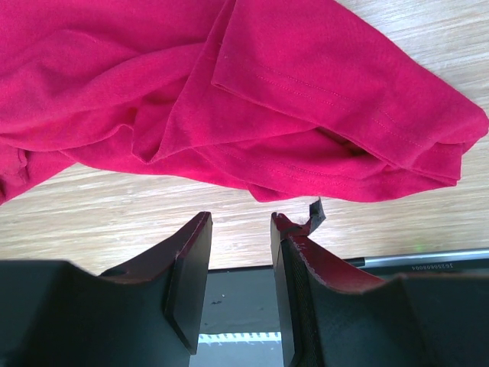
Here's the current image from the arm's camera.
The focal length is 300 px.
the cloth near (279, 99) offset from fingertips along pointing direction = 74 millimetres
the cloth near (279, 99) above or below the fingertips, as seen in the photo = Above
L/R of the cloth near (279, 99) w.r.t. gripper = Right
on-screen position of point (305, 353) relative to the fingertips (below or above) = Below
